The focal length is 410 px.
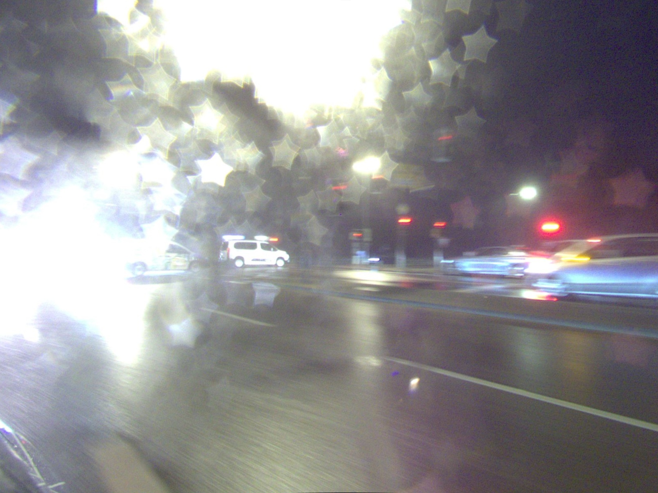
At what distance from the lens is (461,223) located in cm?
2998

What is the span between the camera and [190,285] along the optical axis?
1540cm

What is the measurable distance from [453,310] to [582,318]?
7.94 feet

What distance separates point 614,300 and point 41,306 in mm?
13855

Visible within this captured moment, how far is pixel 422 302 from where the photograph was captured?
9.21m

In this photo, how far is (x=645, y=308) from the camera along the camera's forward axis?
722 cm

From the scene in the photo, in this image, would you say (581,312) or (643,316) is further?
(581,312)

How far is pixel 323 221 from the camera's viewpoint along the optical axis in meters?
13.3

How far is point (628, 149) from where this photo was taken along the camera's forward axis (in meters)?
34.6

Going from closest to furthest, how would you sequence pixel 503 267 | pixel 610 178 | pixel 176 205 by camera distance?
pixel 503 267, pixel 610 178, pixel 176 205

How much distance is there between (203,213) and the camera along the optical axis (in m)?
52.3

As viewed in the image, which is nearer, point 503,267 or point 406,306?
point 406,306

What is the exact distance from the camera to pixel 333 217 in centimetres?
1317

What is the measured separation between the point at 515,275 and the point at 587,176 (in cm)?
2065

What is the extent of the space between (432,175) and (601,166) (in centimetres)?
2234

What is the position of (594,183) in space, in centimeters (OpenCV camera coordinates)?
(2113, -492, 3171)

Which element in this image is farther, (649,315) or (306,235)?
(306,235)

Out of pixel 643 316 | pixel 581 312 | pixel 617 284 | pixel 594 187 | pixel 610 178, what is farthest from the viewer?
pixel 594 187

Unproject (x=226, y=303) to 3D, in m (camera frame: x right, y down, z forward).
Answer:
(-2.52, 1.38, 10.29)

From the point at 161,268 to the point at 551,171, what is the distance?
3045 centimetres

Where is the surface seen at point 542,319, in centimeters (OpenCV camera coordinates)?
(381, 127, 715)

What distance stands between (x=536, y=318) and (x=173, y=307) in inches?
312

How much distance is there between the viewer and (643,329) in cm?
596
